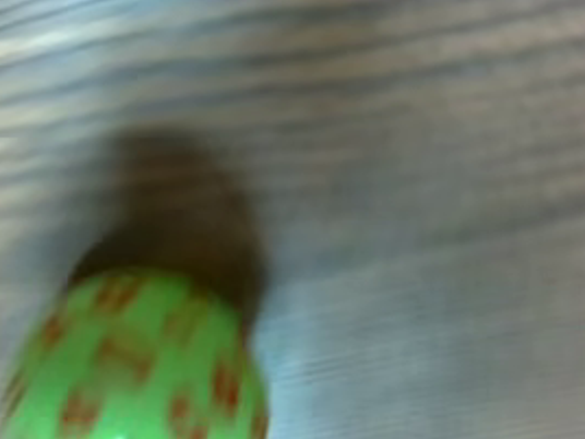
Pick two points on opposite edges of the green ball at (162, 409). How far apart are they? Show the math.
Physical size: about 6.0 cm
Endpoints: (5, 409), (267, 409)
Size in the image = 267 - 5 = 262 px
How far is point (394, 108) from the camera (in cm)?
17.6
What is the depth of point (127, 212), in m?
0.193
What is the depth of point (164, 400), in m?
0.149
